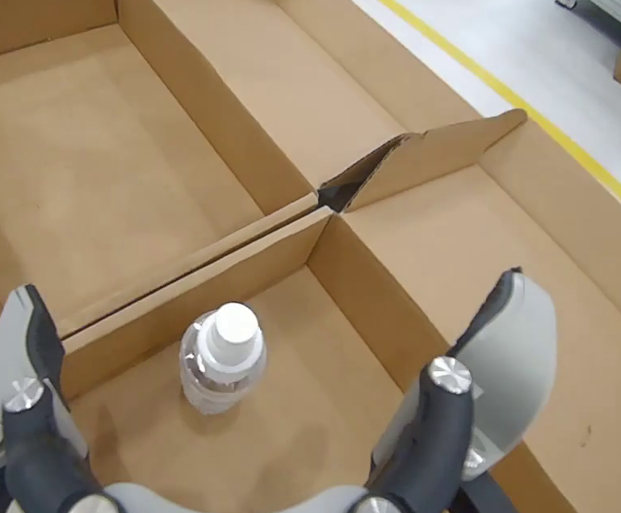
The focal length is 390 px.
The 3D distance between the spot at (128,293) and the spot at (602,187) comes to 0.388 meters.
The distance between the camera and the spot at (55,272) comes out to 0.247 meters.
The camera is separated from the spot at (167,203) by 0.294 meters.
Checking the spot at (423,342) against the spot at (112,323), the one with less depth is the spot at (112,323).
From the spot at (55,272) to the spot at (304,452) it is 0.208 meters.
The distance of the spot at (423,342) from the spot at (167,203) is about 0.211 meters.
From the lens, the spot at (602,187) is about 0.352 meters away.
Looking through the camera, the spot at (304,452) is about 0.242 meters away.
